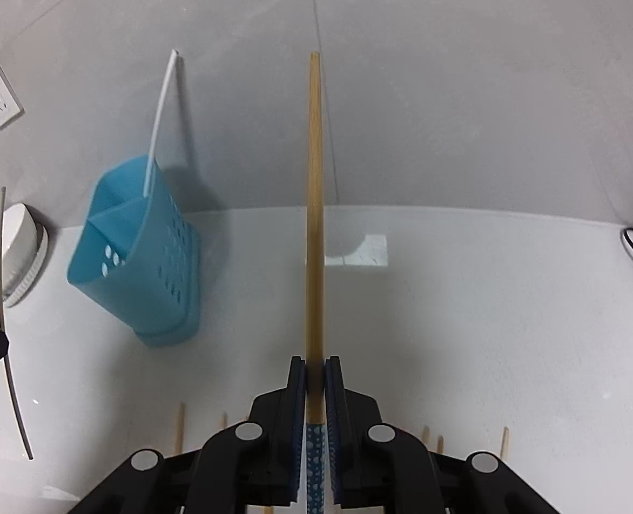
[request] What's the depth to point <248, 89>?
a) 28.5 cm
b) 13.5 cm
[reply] a
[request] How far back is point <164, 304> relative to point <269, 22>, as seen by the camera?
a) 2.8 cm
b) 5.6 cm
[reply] b
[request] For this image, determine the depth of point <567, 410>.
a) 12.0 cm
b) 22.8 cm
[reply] b
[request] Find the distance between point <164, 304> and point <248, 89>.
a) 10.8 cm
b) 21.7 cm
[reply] b
